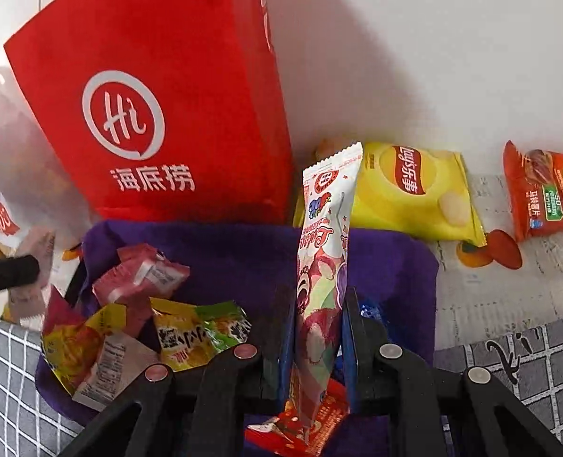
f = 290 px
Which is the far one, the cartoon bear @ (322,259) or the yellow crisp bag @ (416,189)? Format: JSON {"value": "yellow crisp bag"}
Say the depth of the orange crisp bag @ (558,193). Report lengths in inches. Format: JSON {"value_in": 8.5}
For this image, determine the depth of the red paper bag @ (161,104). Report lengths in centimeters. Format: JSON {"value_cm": 17.7}
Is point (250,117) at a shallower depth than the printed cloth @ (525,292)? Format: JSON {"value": true}
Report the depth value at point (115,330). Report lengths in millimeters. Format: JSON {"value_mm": 194}
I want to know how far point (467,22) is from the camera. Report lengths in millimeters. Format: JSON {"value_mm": 181}
